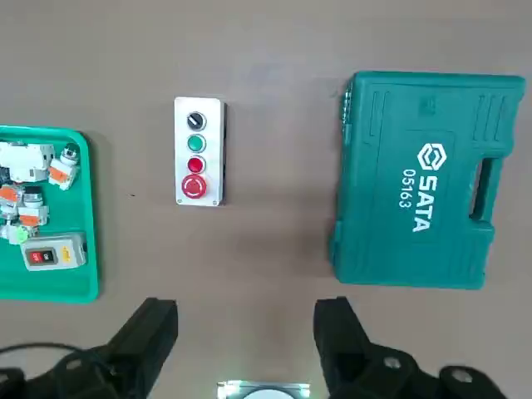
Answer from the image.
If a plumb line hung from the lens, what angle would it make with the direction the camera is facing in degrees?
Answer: Around 13°.
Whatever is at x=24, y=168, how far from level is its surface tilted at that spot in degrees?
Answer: Around 7°.
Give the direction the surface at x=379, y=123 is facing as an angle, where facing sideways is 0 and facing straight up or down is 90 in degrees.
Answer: Around 88°.
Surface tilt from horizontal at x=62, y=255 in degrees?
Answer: Around 6°.
